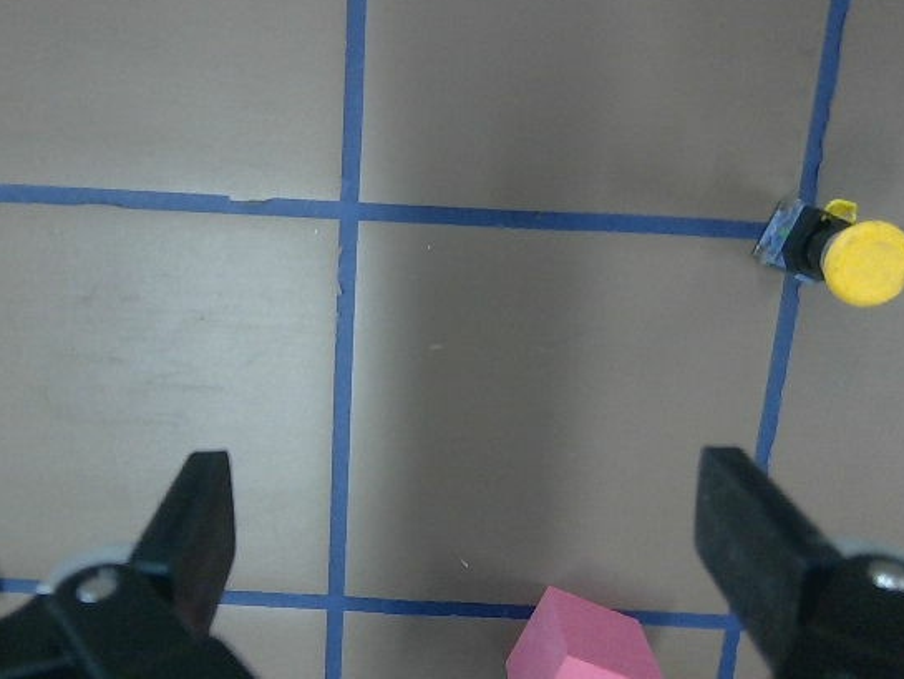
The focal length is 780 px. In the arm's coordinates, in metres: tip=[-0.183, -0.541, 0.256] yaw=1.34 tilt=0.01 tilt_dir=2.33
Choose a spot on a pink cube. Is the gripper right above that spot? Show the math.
Pink cube: at (578, 638)
Where the gripper would land: (438, 254)
Offset right in the picture ≈ 0.072 m
Offset up in the picture ≈ -0.205 m
Picture right, in the arm's axes = (cos(yaw), sin(yaw)) = (cos(1.34), sin(1.34)) = (0.229, 0.973)
Picture up, in the arm's axes = (-sin(yaw), cos(yaw)) = (-0.973, 0.229)
Move = offset right · picture right + offset up · picture up = 0.072 · (0.229, 0.973) + (-0.205) · (-0.973, 0.229) = (0.216, 0.023) m
Target = tip + move = (-0.183, -0.541) + (0.216, 0.023) = (0.033, -0.518) m
Distance to move = √(0.216² + 0.023²) = 0.217 m
Lined up (within 0.02 m)? 0.217 ≥ 0.02, so no
